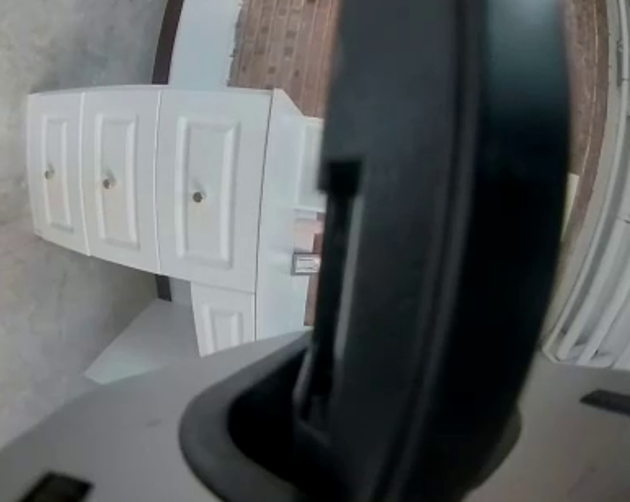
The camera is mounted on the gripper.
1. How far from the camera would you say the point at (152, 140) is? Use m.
About 0.392 m
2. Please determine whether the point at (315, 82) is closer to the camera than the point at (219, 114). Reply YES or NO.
NO
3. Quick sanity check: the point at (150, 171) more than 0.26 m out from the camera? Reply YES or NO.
YES
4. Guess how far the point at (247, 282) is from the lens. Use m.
About 0.495 m
